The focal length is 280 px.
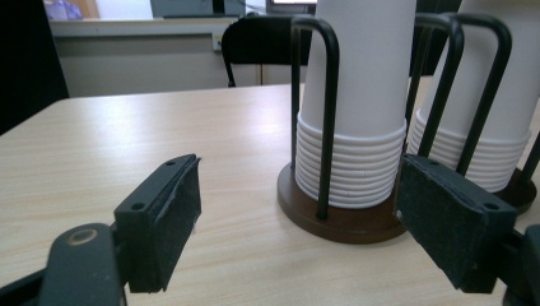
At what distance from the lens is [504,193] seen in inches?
8.08

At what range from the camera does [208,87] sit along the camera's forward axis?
5.030 ft

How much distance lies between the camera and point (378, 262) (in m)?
0.166

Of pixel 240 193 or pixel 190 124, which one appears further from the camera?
pixel 190 124

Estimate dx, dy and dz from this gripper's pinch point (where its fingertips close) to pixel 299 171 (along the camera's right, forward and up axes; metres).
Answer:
(0.013, 0.093, -0.006)

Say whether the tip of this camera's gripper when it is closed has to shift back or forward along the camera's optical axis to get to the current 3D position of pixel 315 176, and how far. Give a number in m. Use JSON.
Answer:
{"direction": "forward", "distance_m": 0.077}

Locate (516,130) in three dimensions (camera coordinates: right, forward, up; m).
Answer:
(0.165, 0.184, 0.015)

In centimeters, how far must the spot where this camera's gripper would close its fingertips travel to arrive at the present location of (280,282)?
7.7

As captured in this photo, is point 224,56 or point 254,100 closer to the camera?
point 254,100

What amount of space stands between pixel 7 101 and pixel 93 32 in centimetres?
56.3

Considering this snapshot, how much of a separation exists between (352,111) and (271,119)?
22.1cm

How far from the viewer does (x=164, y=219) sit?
67 millimetres

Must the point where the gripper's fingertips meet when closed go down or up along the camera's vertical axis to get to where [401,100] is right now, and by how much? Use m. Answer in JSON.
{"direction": "up", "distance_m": 0.040}

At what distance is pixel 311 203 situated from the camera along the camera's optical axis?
19.7 centimetres

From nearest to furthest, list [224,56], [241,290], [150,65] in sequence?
[241,290]
[224,56]
[150,65]

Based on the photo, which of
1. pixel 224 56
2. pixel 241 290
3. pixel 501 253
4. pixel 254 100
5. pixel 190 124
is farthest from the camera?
pixel 224 56

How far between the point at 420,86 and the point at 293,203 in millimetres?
476

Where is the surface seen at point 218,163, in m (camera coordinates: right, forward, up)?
(-0.051, 0.274, -0.011)

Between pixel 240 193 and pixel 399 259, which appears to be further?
pixel 240 193

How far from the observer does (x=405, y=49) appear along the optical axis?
0.155 metres

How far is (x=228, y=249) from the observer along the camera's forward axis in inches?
6.93

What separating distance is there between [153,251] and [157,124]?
332 millimetres

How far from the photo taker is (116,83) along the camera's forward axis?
1417 mm

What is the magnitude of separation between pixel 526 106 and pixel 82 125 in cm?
45.7

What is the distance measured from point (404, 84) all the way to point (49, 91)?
128.1 cm

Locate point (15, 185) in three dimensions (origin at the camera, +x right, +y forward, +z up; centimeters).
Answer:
(-22.5, 24.3, -2.9)

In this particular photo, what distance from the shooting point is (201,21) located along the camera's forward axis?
1393 millimetres
